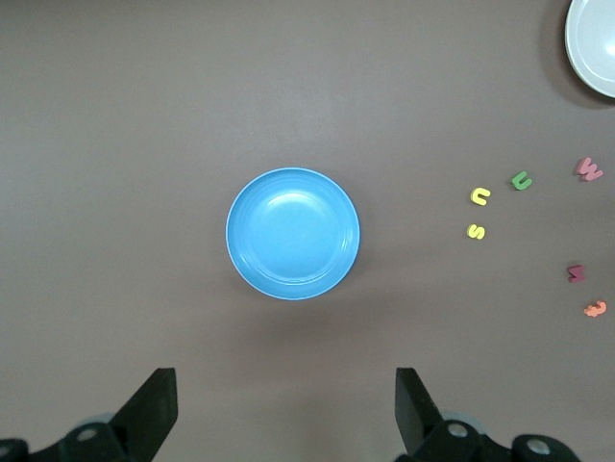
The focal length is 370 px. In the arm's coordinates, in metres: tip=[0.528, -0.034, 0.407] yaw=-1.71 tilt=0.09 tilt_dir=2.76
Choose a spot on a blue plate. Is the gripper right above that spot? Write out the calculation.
Blue plate: pixel (293, 220)
Where the gripper would land: (309, 228)
Gap right in the picture ≈ -0.025 m
Gap up in the picture ≈ 0.012 m
Picture right, in the arm's axes = (cos(yaw), sin(yaw)) = (cos(-1.71), sin(-1.71)) = (-0.139, -0.990)
Picture up, in the arm's axes = (-sin(yaw), cos(yaw)) = (0.990, -0.139)
Move = gap right × picture right + gap up × picture up = -0.025 × (-0.139, -0.990) + 0.012 × (0.990, -0.139) = (0.015, 0.023) m
Goal = tip + move = (0.528, -0.034) + (0.015, 0.023) = (0.543, -0.011) m
Length of the move = √(0.015² + 0.023²) = 0.027 m
Lined up (within 0.02 m)? 0.027 ≥ 0.02, so no
